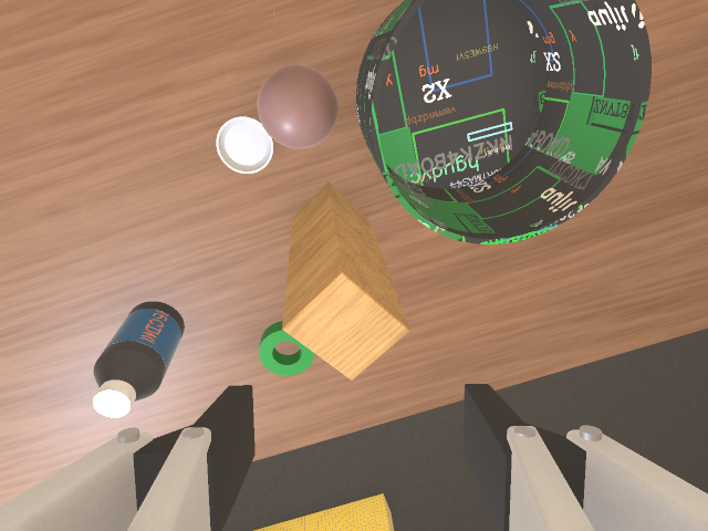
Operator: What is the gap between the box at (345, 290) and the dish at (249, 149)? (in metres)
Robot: 0.05
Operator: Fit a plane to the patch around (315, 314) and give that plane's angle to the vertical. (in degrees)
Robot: 90
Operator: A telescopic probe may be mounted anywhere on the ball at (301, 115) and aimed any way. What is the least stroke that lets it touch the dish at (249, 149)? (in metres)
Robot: 0.01
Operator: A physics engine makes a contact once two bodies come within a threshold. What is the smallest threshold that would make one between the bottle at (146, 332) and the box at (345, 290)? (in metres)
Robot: 0.16
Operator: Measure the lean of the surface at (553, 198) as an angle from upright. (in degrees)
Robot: 1
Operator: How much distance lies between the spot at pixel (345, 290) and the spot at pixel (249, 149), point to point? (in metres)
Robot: 0.22
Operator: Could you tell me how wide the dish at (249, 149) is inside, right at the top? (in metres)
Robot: 0.05
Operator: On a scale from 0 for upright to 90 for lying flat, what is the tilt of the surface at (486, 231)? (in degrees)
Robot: 0
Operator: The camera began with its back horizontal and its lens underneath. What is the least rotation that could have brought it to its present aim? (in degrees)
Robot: 26
